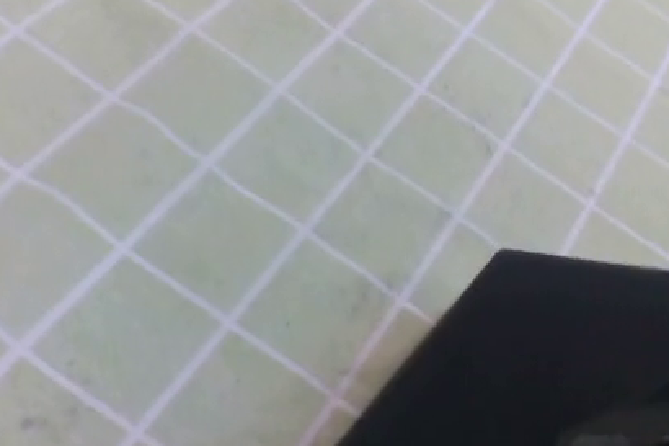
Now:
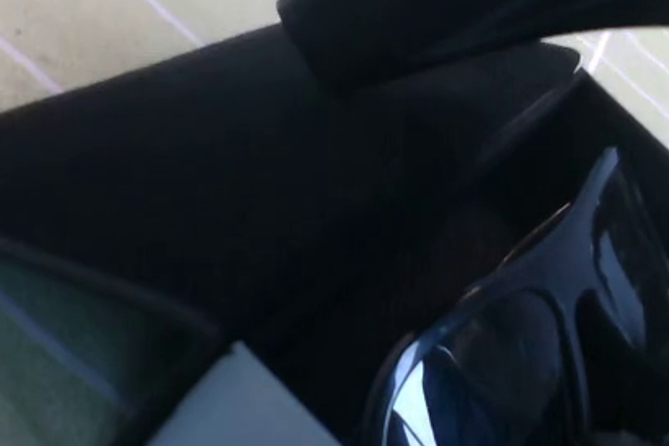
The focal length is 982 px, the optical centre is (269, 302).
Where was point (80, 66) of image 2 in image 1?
[116, 376]
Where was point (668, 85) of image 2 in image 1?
out of view
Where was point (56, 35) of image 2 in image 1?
[98, 354]
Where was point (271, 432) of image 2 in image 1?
out of view
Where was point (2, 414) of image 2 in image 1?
out of view
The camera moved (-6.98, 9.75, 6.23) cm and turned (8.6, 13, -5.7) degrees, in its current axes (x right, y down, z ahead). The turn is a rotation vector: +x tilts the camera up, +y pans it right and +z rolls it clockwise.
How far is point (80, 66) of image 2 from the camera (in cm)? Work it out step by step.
Same point in image 1: (116, 376)
Lens distortion: small
Corrected for the turn = (116, 376) rotated by (-8.6, -13, 5.7) degrees = (-147, 509)
Parallax in y = 509 - 66 = 443 px
Pixels from centre = 509 - 302 = 207 px
Depth = (focal length * move down - pixels from centre * move ahead) / parallax = (982 * 9.75 - 207 * 6.23) / 443 = (9574.5 - 1289.61) / 443 = 8284.89 / 443 = 18.7 cm
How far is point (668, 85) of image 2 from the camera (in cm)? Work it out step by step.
Same point in image 1: out of view, so can't triangulate
Depth by eye ~ 39.1 cm
